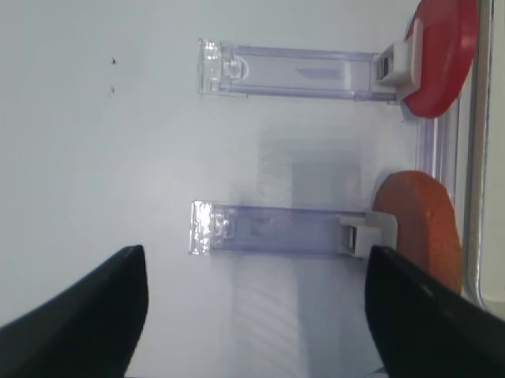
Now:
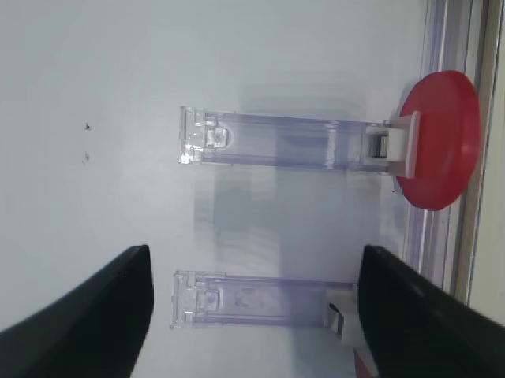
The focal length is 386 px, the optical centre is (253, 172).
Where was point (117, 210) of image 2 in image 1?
[138, 140]
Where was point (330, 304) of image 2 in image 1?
[343, 226]
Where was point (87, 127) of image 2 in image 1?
[114, 62]
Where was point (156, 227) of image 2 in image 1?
[175, 157]
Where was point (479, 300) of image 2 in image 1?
[495, 230]
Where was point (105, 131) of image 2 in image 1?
[128, 66]
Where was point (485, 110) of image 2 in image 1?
[489, 39]
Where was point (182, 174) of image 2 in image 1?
[199, 105]
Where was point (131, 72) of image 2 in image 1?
[152, 11]
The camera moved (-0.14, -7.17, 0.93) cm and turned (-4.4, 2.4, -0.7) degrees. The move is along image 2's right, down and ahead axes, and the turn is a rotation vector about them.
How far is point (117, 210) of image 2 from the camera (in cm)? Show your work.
Same point in image 1: (138, 140)
Lens distortion: small
Without the rotation = (138, 140) rotated by (4.4, -2.4, 0.7) degrees = (120, 108)
Shift in y = 108 - 210 = -102 px
Pixels from centre = 108 - 172 = -64 px
Depth = (focal length * move down - pixels from centre * move ahead) / shift = (386 * (-7.17) - (-64) * 0.93) / (-102) = (-2767.62 - (-59.52)) / (-102) = -2708.1 / (-102) = 26.6 cm
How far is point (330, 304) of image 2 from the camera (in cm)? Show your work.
Same point in image 1: (343, 226)
Lens distortion: small
Without the rotation = (343, 226) rotated by (4.4, -2.4, 0.7) degrees = (325, 197)
Shift in y = 197 - 304 = -107 px
Pixels from centre = 197 - 172 = 25 px
Depth = (focal length * move down - pixels from centre * move ahead) / shift = (386 * (-7.17) - 25 * 0.93) / (-107) = (-2767.62 - 23.25) / (-107) = -2790.87 / (-107) = 26.1 cm
